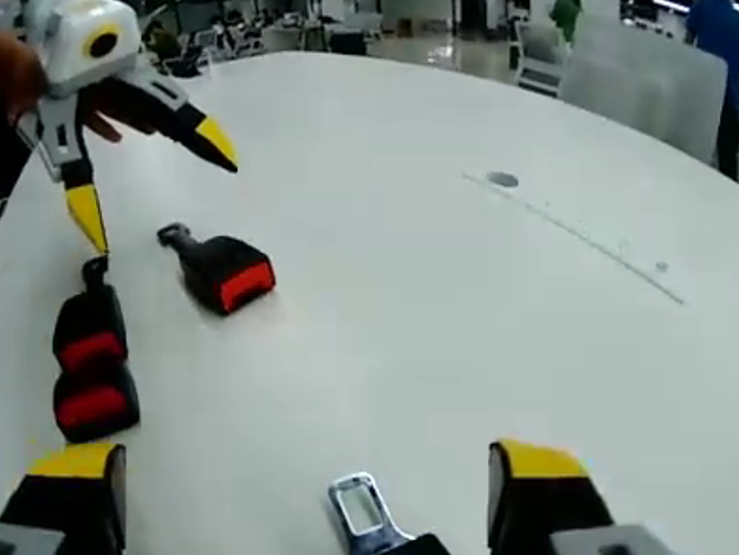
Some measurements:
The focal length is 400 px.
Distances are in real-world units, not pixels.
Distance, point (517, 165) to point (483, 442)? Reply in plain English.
Around 0.40 meters, point to point.
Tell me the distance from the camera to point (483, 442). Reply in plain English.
It's roughly 0.20 meters from the lens.
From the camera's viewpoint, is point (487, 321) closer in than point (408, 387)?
nope
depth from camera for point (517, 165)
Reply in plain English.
About 0.49 meters from the camera.
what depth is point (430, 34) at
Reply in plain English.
Around 5.34 meters.
